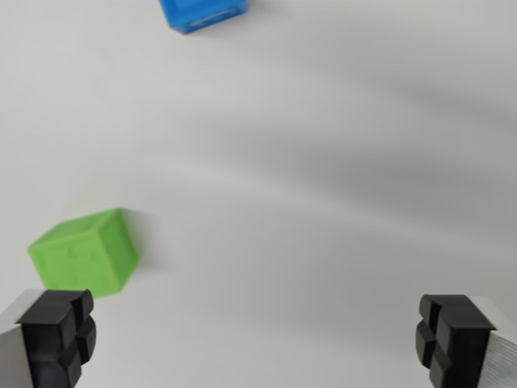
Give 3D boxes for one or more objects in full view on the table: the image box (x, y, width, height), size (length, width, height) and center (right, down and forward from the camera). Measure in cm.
1. green block: [28, 209, 110, 88], [5.6, 5.5, 5.4], [-13.3, 4.7, 33.0] cm

